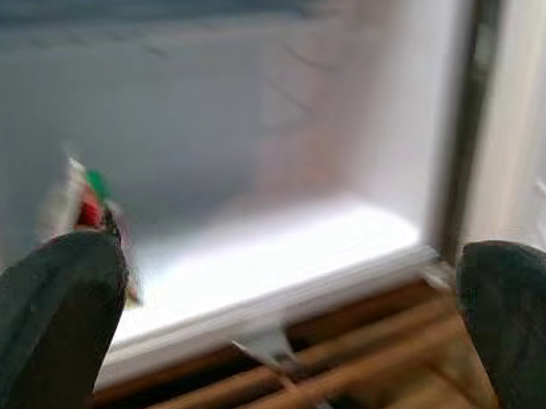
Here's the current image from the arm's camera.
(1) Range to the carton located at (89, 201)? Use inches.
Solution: About 14.5 in.
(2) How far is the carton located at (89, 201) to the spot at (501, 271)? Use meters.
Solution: Just about 0.325 m.
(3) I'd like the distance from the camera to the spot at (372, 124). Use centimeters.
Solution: It's about 52.2 cm away.
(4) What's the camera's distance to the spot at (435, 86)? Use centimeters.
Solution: 44.6 cm, roughly.
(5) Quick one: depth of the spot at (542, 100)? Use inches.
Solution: About 13.6 in.
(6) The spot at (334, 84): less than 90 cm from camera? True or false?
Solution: true
